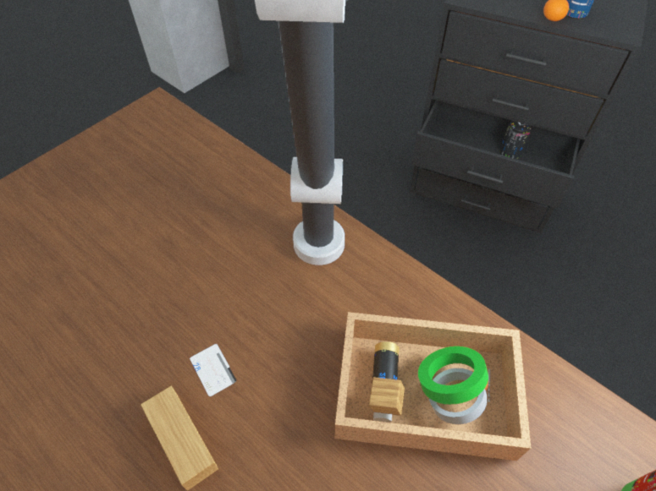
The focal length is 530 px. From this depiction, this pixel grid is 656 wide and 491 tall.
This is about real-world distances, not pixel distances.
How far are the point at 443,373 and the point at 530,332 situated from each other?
1.09m

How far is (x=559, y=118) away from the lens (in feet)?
5.51

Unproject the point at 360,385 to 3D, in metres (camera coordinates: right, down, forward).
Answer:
(0.057, 0.249, 0.933)

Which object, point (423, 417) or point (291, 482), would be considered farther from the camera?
point (423, 417)

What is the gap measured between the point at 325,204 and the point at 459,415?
0.43m

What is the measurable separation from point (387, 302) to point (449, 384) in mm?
196

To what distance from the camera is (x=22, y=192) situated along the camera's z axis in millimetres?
1208

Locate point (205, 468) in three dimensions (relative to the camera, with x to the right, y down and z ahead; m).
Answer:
(-0.189, 0.345, 0.816)

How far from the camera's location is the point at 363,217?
2.16 metres

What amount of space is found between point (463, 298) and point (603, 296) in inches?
46.18

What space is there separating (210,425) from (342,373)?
0.24 m

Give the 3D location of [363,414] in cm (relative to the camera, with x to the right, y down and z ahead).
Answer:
(6.1, 29.0, 90.3)

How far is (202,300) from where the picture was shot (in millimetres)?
1039

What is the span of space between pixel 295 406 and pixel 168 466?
225mm

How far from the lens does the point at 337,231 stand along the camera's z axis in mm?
1095

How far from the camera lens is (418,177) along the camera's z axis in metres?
2.14

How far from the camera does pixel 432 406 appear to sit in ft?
2.83

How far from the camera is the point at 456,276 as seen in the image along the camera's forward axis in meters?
1.99

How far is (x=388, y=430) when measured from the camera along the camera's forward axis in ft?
2.68
